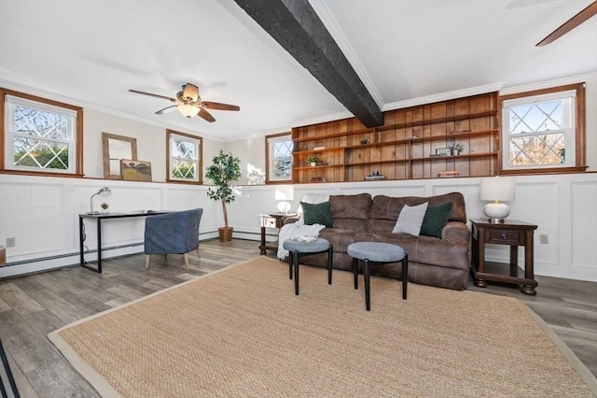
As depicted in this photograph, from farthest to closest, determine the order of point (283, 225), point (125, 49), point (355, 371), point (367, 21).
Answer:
point (283, 225)
point (125, 49)
point (367, 21)
point (355, 371)

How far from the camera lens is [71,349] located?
150 cm

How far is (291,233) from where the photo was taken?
11.2 feet

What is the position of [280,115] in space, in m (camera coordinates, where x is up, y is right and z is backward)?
(1.53, -0.33, -4.38)

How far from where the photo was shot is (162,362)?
1.37m

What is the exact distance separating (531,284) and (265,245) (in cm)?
334

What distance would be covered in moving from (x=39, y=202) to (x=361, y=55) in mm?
4460

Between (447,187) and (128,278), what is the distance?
4419mm

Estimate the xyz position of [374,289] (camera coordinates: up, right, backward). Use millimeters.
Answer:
(-918, 776, -2439)

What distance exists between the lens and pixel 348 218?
3.70m

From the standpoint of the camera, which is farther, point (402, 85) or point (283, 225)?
point (283, 225)

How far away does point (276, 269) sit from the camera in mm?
3145

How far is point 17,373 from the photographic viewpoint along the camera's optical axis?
4.33 feet

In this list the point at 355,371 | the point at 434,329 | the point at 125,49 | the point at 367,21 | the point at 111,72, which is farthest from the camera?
the point at 111,72

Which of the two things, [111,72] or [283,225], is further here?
[283,225]

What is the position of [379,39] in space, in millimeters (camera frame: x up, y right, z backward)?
(1508, 765, -2268)

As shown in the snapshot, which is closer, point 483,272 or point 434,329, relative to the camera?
point 434,329

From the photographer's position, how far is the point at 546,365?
133cm

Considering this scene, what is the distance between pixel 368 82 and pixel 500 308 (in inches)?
111

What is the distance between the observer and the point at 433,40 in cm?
229

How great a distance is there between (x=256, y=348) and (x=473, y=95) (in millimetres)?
4195

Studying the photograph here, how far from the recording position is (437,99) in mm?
3627

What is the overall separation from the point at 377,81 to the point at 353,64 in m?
0.67
